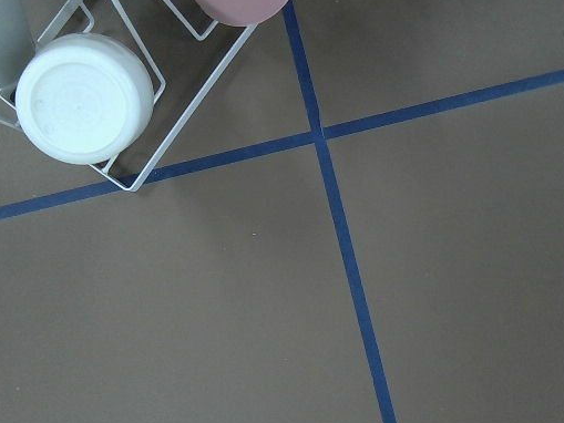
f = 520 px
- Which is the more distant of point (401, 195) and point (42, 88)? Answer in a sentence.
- I think point (401, 195).
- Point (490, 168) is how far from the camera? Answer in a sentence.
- I'd estimate 15.9 in.
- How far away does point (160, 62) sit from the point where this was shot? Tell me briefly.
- Depth: 16.3 in.
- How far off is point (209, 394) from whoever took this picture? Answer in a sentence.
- The camera is 15.9 in from point (209, 394).
